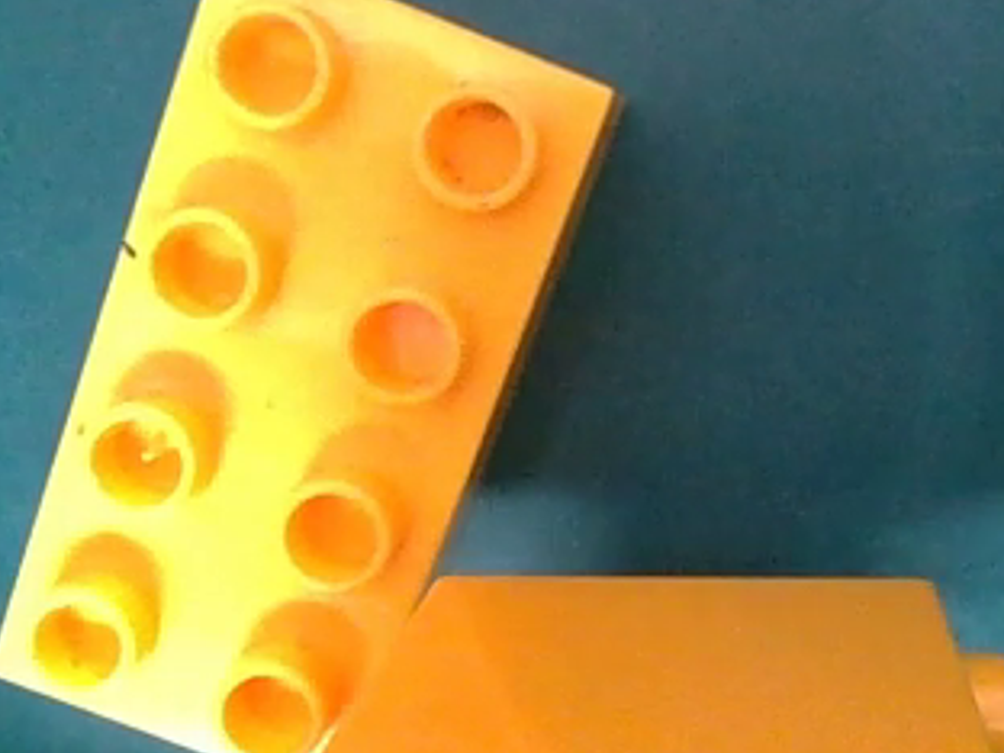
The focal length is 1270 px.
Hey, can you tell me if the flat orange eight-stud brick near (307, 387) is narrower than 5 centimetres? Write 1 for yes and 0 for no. 1
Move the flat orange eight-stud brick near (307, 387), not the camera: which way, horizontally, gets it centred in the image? right
